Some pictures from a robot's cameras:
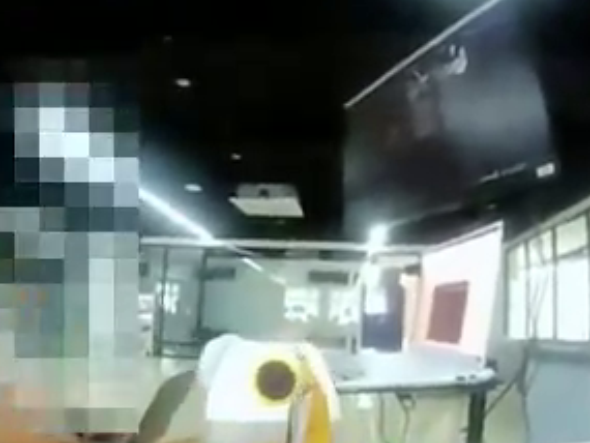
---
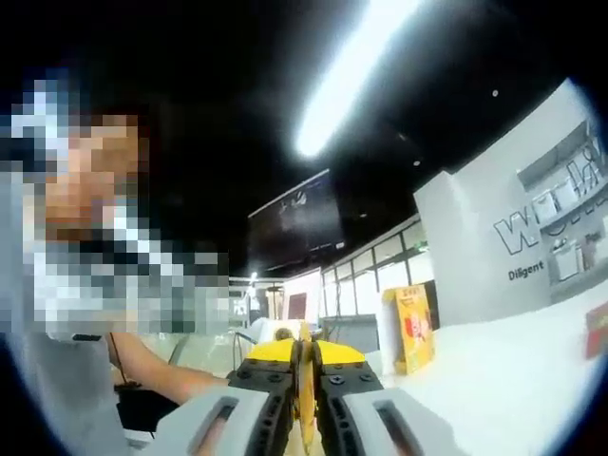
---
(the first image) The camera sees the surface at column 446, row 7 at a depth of 2.08 meters.
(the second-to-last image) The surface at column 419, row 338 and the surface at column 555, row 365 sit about 3.63 meters from each other.
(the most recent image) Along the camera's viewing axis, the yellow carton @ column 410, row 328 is 0.45 meters out.
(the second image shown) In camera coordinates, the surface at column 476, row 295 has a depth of 1.69 meters.
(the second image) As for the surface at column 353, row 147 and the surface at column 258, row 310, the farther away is the surface at column 258, row 310.
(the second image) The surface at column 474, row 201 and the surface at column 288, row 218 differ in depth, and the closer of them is the surface at column 288, row 218.
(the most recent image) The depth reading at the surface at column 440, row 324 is 2.07 meters.
